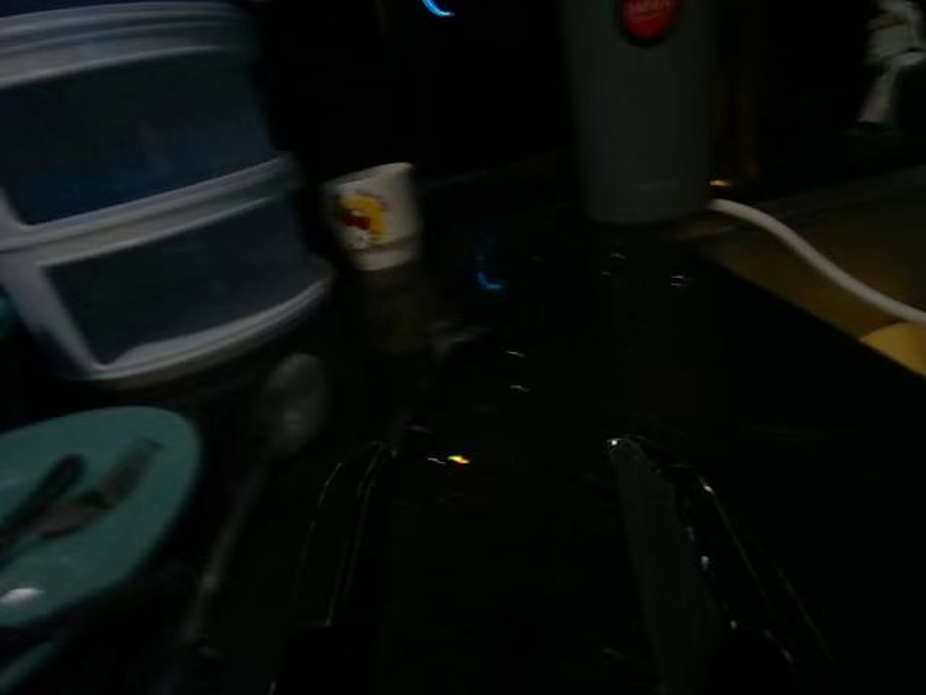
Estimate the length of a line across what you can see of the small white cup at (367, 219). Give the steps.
Physical span: about 7.9 cm
Edge pixels: (332, 226), (418, 211)
Span in pixels = sqrt((418 - 332)^2 + (226 - 211)^2) = 87 px
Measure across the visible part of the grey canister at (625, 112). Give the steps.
Physical span: about 10.6 cm
Edge pixels: (575, 112), (709, 112)
Span in pixels = 709 - 575 = 134 px
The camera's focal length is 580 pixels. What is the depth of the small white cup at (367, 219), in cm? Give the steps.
Distance = focal length * physical span / span in pixels = 580 * 7.9 / 87 = 52.7 cm
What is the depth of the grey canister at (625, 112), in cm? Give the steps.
Distance = focal length * physical span / span in pixels = 580 * 10.6 / 134 = 45.9 cm
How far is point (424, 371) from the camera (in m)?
0.336
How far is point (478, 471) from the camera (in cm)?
24.2
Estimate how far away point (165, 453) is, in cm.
28.7
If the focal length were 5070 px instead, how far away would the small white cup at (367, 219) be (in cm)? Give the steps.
Distance = focal length * physical span / span in pixels = 5070 * 7.9 / 87 = 460.4 cm
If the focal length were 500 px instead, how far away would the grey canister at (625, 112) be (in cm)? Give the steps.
Distance = focal length * physical span / span in pixels = 500 * 10.6 / 134 = 39.6 cm
